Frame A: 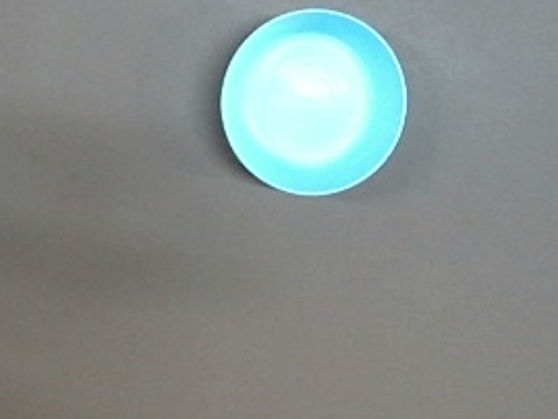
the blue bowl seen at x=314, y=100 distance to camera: 55.5 centimeters.
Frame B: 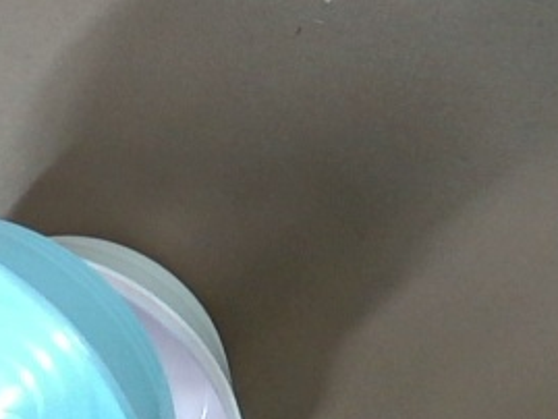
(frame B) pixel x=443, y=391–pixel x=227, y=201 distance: 9.0 centimeters.
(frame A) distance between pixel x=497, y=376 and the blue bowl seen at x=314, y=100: 24.4 centimeters.
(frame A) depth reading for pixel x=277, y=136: 55.7 centimeters.
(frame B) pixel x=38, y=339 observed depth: 18.1 centimeters.
